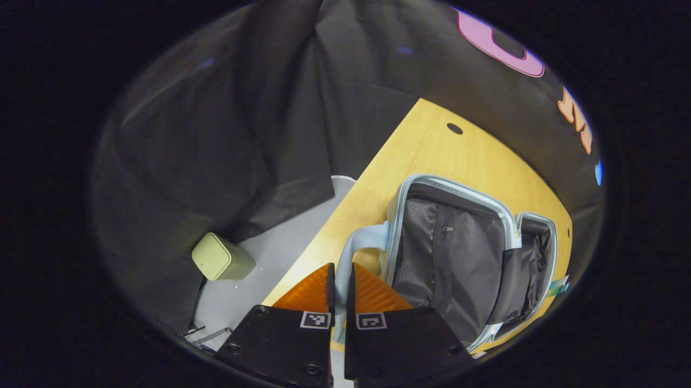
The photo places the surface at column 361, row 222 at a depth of 23.5 centimeters.
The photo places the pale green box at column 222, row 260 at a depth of 57.4 centimeters.
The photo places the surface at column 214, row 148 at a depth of 38.8 centimeters.
